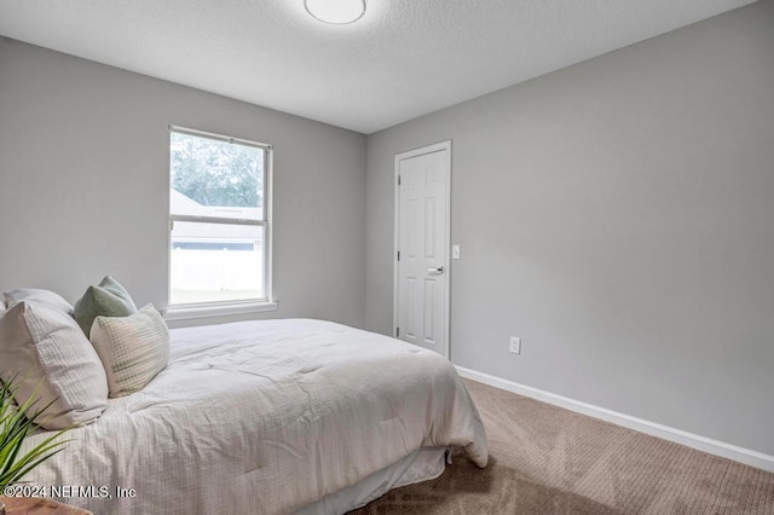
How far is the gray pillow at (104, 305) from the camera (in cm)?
153.7
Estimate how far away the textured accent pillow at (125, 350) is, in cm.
143.5
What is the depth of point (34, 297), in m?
1.651
